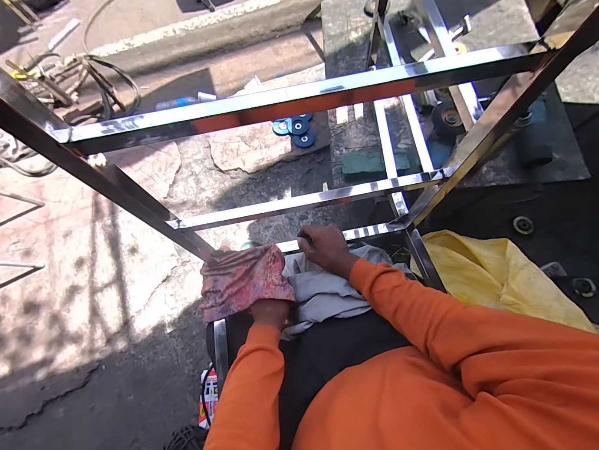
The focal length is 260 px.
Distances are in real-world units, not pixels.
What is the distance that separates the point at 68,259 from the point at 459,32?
1.616 metres

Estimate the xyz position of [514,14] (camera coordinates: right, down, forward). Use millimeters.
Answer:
(658, -644, 785)

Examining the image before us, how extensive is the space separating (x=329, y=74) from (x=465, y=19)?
0.383 meters

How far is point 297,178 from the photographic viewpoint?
1173mm

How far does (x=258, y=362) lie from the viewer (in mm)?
431

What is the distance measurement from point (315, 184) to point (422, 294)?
2.608ft

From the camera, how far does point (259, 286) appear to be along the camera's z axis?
535 millimetres

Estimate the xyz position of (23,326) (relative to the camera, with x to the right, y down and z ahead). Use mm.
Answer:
(-1109, 407, 1029)

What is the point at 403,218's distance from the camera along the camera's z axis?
1.927 feet

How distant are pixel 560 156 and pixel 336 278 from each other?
699mm

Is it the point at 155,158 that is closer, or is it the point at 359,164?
the point at 359,164

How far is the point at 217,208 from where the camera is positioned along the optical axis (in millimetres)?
1153

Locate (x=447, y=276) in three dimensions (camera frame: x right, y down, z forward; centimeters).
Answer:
(41.9, 14.4, 72.5)

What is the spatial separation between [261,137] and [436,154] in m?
0.803

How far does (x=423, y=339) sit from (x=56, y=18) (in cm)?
267.0

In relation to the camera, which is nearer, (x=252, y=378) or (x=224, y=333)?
(x=252, y=378)

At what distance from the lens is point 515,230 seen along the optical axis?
1.007m

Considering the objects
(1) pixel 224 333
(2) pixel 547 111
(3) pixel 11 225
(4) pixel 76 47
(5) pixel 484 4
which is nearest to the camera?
(1) pixel 224 333

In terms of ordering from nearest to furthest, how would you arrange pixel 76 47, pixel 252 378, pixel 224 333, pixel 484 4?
pixel 252 378, pixel 224 333, pixel 484 4, pixel 76 47

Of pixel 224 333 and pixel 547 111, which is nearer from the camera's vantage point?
pixel 224 333

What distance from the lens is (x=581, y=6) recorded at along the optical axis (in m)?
0.203

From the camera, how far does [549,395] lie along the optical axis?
0.651 ft

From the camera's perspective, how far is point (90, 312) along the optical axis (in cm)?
102.1
